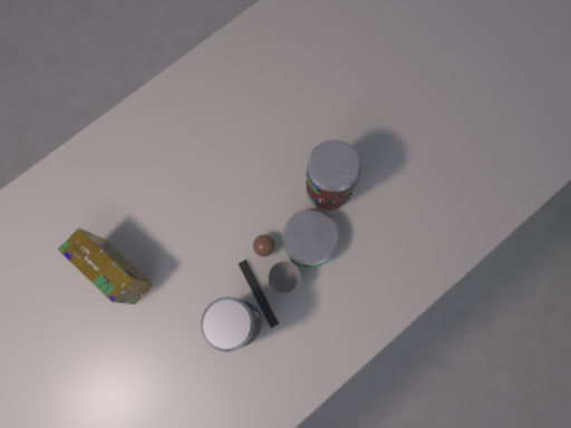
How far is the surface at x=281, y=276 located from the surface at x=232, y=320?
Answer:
About 15 cm
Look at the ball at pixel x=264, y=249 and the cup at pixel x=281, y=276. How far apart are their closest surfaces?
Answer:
About 2 cm
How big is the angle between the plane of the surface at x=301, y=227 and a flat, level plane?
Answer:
About 0 degrees
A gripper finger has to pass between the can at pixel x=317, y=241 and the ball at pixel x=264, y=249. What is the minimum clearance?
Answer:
About 1 cm
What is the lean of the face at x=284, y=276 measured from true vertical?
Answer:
About 89 degrees
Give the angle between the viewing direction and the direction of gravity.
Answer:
About 14 degrees
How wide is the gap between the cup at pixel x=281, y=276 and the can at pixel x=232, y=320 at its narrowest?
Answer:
About 4 cm
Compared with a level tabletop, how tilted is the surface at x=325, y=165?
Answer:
About 0 degrees
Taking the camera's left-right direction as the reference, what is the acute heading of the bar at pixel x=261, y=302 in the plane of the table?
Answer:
About 62 degrees
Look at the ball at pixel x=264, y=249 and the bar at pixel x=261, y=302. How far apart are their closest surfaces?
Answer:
About 2 cm
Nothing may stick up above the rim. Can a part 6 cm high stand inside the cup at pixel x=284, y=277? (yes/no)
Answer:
No
